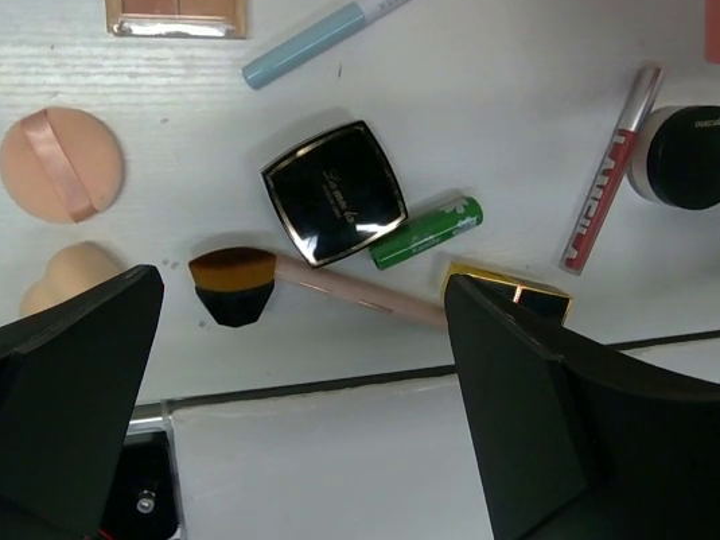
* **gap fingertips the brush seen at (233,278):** 136 mm
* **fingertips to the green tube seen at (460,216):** 174 mm
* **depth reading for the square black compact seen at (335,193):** 283 mm
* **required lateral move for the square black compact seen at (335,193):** Right
